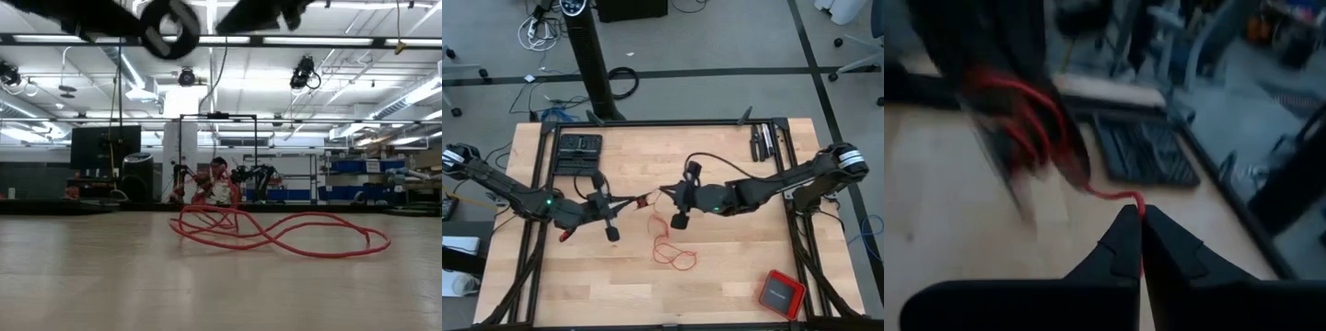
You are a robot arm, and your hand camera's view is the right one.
Prompt: Need depth of the point at (1288, 113) from the camera. (in meters) Just the number.
Response: 3.56

Prompt: The point at (1232, 130) is how far from the camera? (in meters) Just the number.
Response: 2.70

Prompt: How far apart are the point at (1211, 22) and the point at (993, 182) in real space, point to point? (in meters) Just the number.
Response: 1.77

